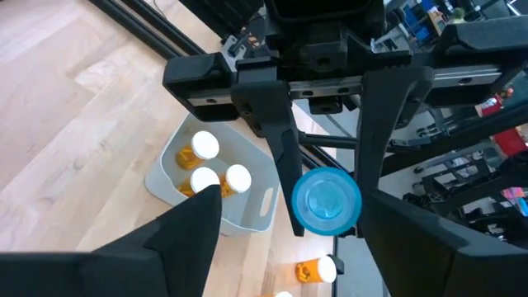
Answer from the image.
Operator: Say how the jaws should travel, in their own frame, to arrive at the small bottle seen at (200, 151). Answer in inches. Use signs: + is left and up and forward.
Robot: +4, -3, +11
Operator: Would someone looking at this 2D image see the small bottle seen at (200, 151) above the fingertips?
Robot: Yes.
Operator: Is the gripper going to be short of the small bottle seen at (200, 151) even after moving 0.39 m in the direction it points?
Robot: No.
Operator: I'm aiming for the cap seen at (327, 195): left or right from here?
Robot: right
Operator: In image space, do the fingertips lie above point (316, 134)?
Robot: No.
